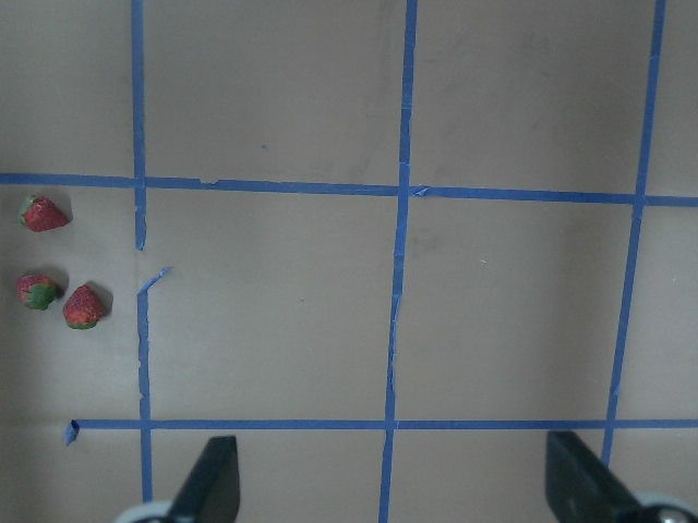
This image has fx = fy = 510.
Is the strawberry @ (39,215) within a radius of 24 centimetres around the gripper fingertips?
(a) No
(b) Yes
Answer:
a
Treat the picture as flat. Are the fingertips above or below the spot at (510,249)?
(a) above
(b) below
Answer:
b
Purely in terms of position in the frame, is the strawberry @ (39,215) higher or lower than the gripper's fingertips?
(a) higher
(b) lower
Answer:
a
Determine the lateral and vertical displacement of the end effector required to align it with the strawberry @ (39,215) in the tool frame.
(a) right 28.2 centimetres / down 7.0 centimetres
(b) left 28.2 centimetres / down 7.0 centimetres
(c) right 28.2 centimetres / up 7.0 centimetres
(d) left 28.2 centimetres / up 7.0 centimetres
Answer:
d
